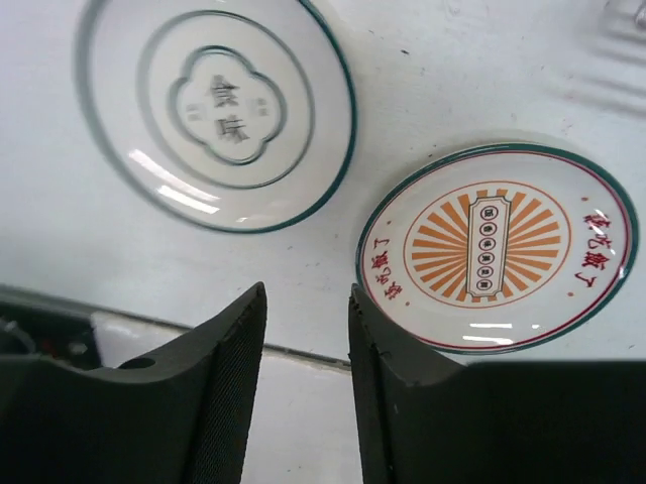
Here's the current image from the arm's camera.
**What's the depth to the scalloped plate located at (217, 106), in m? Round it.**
0.27 meters

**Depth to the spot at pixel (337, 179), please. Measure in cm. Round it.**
29 centimeters

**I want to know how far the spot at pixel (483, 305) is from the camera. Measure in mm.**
352 millimeters

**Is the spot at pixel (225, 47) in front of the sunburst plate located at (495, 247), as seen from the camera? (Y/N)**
Y

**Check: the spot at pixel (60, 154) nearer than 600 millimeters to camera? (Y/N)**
Y

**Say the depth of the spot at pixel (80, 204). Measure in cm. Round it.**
34 centimeters

